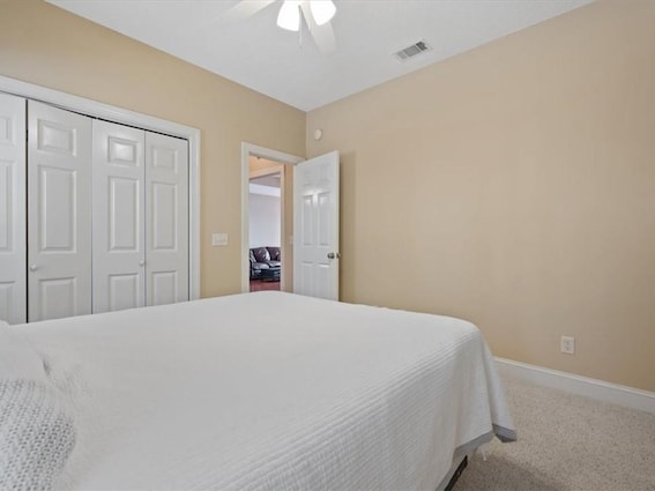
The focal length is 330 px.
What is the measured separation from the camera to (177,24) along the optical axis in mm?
2429

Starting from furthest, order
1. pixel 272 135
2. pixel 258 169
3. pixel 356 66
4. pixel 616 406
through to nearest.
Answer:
pixel 258 169, pixel 272 135, pixel 356 66, pixel 616 406

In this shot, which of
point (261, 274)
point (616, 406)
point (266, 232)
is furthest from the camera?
point (266, 232)

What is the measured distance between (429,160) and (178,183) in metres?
2.31

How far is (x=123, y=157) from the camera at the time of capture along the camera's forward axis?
101 inches

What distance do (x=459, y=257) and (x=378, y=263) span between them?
828 millimetres

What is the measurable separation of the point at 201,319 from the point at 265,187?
25.3ft

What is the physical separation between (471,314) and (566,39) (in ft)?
7.06

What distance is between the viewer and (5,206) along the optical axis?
2018 millimetres

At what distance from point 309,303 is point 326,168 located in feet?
6.79

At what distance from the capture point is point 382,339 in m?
1.25

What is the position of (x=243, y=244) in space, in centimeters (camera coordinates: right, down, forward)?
(-88, -1, 334)

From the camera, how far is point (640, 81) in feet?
7.09

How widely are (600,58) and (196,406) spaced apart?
10.2 ft

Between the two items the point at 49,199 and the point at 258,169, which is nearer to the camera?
the point at 49,199

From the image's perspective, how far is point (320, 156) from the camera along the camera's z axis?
3728 mm

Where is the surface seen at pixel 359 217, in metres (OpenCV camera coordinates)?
(0.35, -0.30, 3.60)

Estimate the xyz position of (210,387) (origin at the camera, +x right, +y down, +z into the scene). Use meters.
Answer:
(-0.30, 0.36, 0.82)

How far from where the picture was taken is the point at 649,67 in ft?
6.99

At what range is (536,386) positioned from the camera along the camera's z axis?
2.48m

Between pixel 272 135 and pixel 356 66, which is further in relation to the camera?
pixel 272 135

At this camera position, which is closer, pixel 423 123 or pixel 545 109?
pixel 545 109

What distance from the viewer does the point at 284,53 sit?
111 inches
